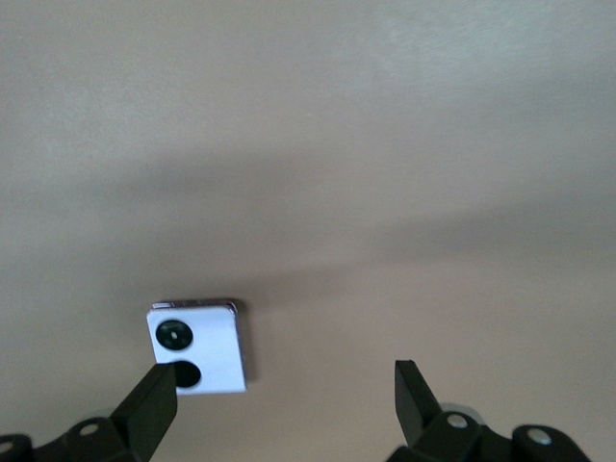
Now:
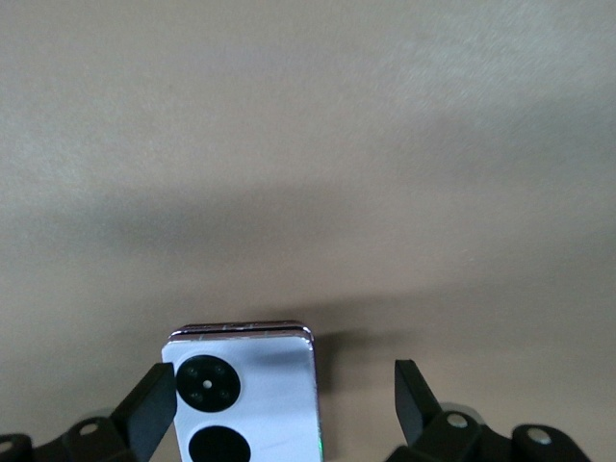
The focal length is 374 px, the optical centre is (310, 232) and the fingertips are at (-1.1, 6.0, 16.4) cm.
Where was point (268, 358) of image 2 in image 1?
[209, 322]
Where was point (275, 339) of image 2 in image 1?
[214, 310]
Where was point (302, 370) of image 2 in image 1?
[229, 328]
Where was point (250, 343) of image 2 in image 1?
[199, 312]
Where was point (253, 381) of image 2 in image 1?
[201, 334]
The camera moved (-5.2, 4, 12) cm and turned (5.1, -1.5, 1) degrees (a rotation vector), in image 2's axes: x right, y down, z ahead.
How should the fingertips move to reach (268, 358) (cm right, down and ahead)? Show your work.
In image 1: (209, 322)
Lens distortion: small
With the camera's turn undone = (209, 322) rotated by (-5.1, 1.5, -1) degrees = (219, 359)
Shift in x = 219 − 268 = -49 px
Pixels from centre = 219 − 310 = -91 px
Depth = (focal length × move right − pixels from centre × move ahead) ÷ shift = (374 × (-5.2) − (-91) × 12) ÷ (-49) = (-1944.8 − (-1092)) ÷ (-49) = -852.8 ÷ (-49) = 17.4 cm
Right of the camera = (x − centre x) × depth ÷ focal length = (268 − 310) × 17.4 ÷ 374 = -2.0 cm
Down from the camera = (y − centre y) × depth ÷ focal length = (358 − 232) × 17.4 ÷ 374 = 5.9 cm
From the fingertips = (right, down, depth) − fingertips = (-2.0, 5.9, 17.4) − (-1.1, 6.0, 16.4) = (-0.9, -0.1, 1.0) cm
Between the fingers? maybe
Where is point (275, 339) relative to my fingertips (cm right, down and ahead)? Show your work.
In image 1: (214, 310)
Lens distortion: small
With the camera's turn undone = (214, 310) rotated by (-5.1, 1.5, -1) degrees = (224, 346)
Shift in x = 224 − 275 = -51 px
Pixels from centre = 224 − 310 = -86 px
Depth = (focal length × move right − pixels from centre × move ahead) ÷ shift = (374 × (-5.2) − (-86) × 12) ÷ (-51) = (-1944.8 − (-1032)) ÷ (-51) = -912.8 ÷ (-51) = 17.9 cm
Right of the camera = (x − centre x) × depth ÷ focal length = (275 − 310) × 17.9 ÷ 374 = -1.7 cm
Down from the camera = (y − centre y) × depth ÷ focal length = (339 − 232) × 17.9 ÷ 374 = 5.1 cm
From the fingertips = (right, down, depth) − fingertips = (-1.7, 5.1, 17.9) − (-1.1, 6.0, 16.4) = (-0.6, -0.9, 1.5) cm
Between the fingers? no
